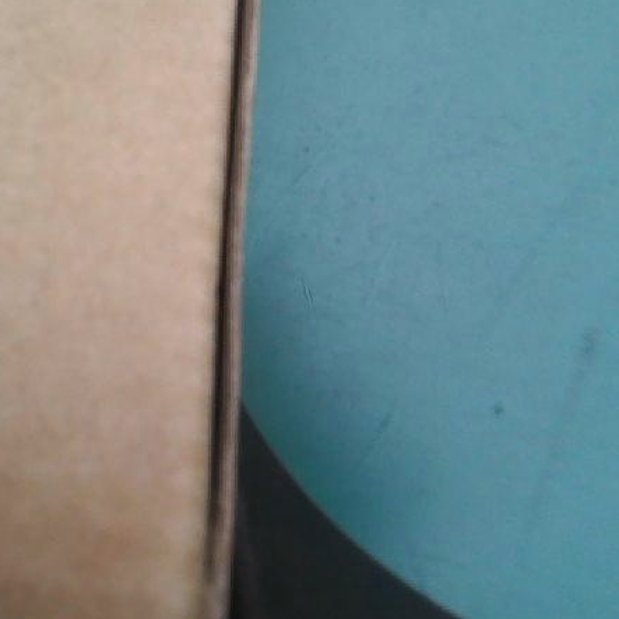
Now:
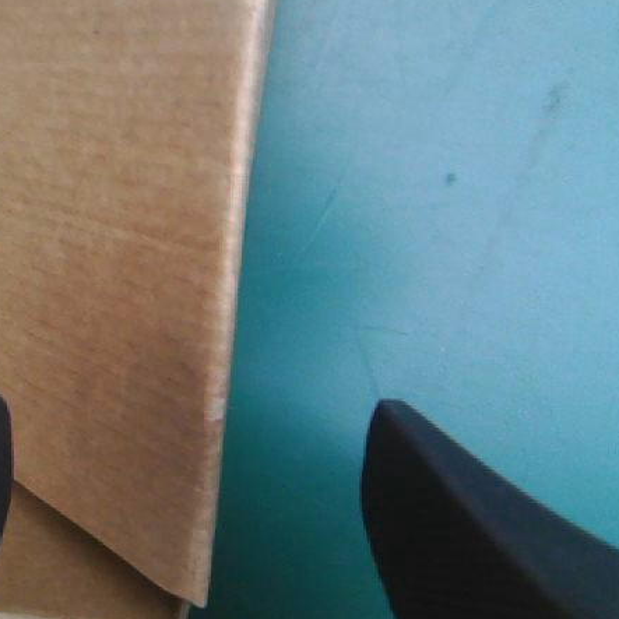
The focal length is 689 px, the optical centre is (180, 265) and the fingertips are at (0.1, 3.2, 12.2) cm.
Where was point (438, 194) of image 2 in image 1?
[488, 426]
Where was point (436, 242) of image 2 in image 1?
[491, 471]
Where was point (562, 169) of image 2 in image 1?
[604, 408]
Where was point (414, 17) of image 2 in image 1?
[453, 265]
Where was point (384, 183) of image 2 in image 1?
[436, 412]
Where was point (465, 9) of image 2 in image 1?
[499, 262]
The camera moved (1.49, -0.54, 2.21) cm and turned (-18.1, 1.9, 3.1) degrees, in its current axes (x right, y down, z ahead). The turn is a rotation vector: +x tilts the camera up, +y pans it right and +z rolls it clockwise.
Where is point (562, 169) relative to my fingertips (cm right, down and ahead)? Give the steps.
Same point in image 1: (604, 408)
Lens distortion: small
Without the rotation = (604, 408) rotated by (18.1, -1.9, -3.1) degrees = (570, 166)
Disparity in x = 570 - 562 = 8 px, too small to triangulate
Depth by eye ~ 21.4 cm
Right of the camera ~ 11.7 cm
Down from the camera ~ -2.9 cm
Offset = (right, down, depth) - fingertips = (11.7, -2.9, 21.4) - (0.1, 3.2, 12.2) = (11.6, -6.1, 9.2) cm
If I closed now, would that point be between the fingertips? no
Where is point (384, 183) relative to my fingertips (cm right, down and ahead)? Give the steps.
Same point in image 1: (436, 412)
Lens distortion: small
Without the rotation = (436, 412) rotated by (18.1, -1.9, -3.1) degrees = (408, 178)
Disparity in x = 408 - 384 = 24 px
Pixels from centre = 408 - 180 = 228 px
Depth = (focal length * move right - pixels from centre * move ahead) / disparity = (689 * 1.49 - 228 * 2.21) / 24 = (1026.61 - 503.88) / 24 = 522.73 / 24 = 21.8 cm
Right of the camera = (x - centre x) * depth / focal length = (384 - 180) * 21.8 / 689 = 6.5 cm
Down from the camera = (y - centre y) * depth / focal length = (183 - 265) * 21.8 / 689 = -2.6 cm
Offset = (right, down, depth) - fingertips = (6.5, -2.6, 21.8) - (0.1, 3.2, 12.2) = (6.4, -5.8, 9.6) cm
If I closed now, would that point be between the fingertips? no
